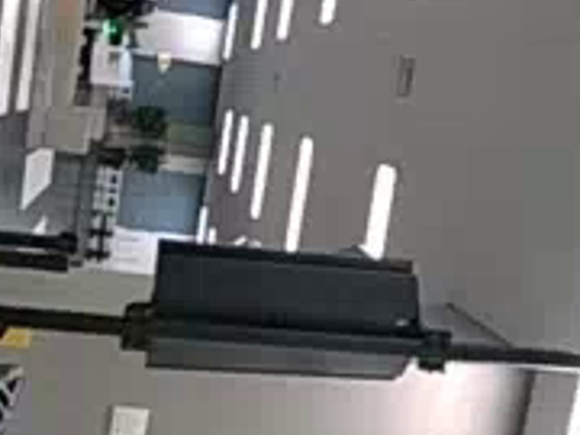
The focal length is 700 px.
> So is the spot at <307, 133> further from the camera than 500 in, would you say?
no
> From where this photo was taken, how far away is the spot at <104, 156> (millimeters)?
10238 mm
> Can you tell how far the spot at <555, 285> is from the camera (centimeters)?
261.0 cm
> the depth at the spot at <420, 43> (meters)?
4.107 m
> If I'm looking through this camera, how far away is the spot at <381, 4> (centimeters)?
482.4 cm
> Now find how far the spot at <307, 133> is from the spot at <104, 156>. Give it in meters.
4.654 m
